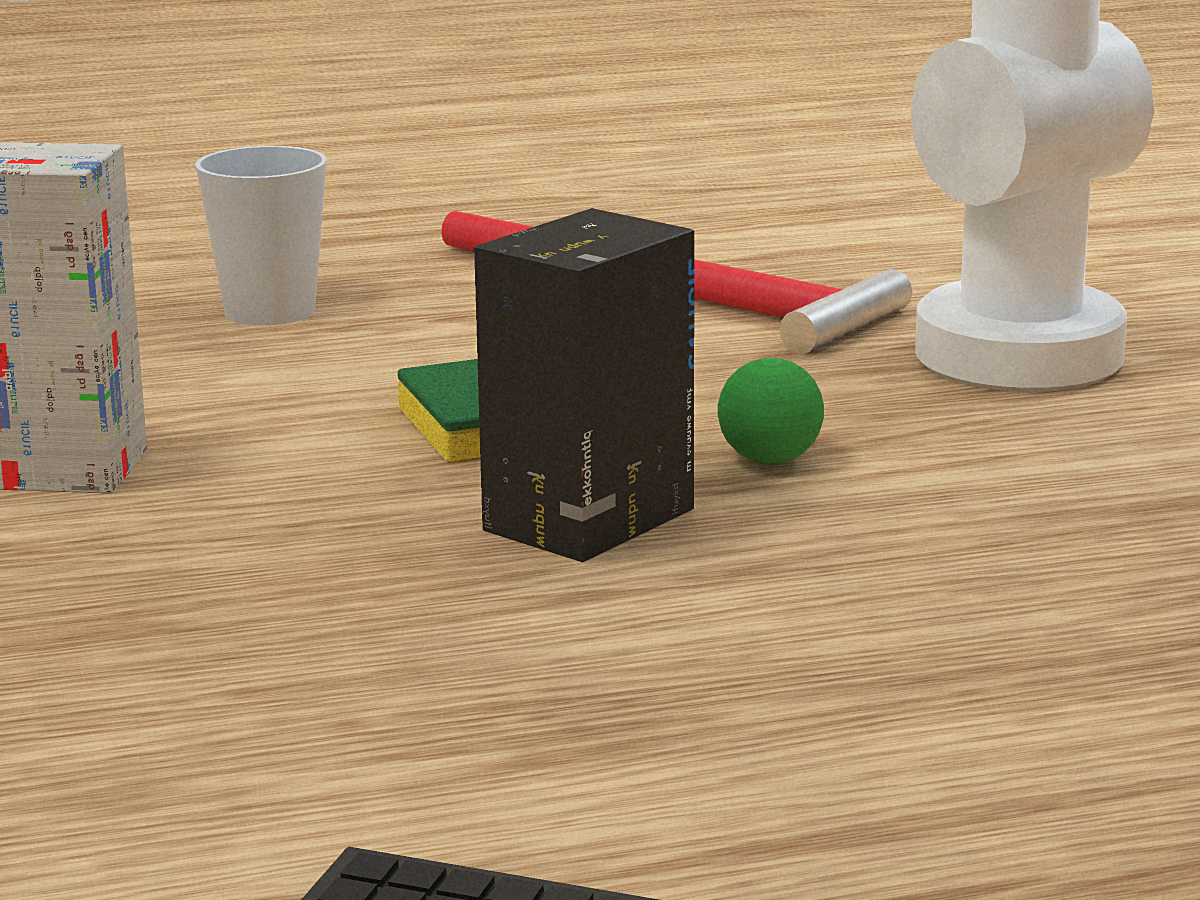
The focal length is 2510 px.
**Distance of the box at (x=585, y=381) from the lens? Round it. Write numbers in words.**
One hundred nineteen centimetres.

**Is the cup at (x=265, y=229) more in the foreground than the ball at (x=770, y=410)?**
No.

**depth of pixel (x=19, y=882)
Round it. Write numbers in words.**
Ninety-four centimetres.

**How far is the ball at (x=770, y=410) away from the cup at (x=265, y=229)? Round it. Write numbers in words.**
Forty centimetres.

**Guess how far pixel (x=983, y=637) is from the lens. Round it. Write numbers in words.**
One hundred fourteen centimetres.

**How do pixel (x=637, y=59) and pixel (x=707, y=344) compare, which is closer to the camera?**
Pixel (x=707, y=344).

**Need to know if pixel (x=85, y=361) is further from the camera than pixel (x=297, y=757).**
Yes.

